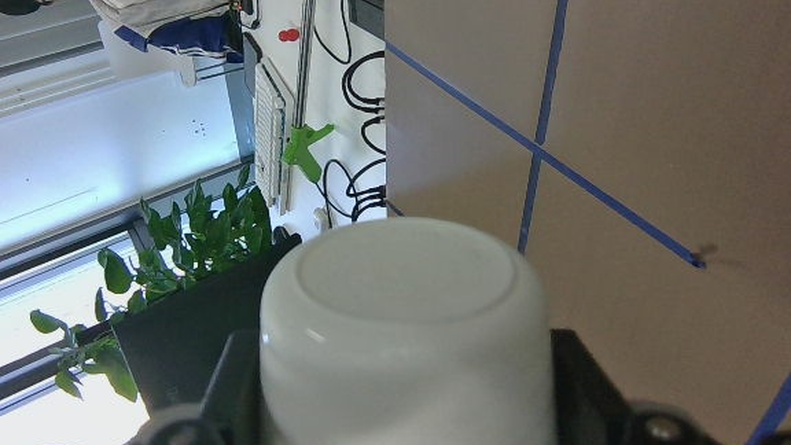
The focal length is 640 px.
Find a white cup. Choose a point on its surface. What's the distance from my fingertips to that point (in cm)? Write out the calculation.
Where the fingertips would meet: pixel (401, 360), depth ~ 16.0 cm
White cup: pixel (404, 342), depth ~ 10.5 cm
Forward = object depth - fingertip depth = 10.5 - 16.0 = -5.5 cm
Right of the fingertips ~ -0.4 cm
Down from the fingertips ~ -2.3 cm
Straight-line distance = sqrt(forward**2 + right**2 + down**2) = sqrt((-5.5)**2 + (-0.4)**2 + (-2.3)**2) = 6.0 cm
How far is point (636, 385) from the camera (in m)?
0.55
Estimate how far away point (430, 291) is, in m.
0.12
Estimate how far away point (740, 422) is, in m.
0.47
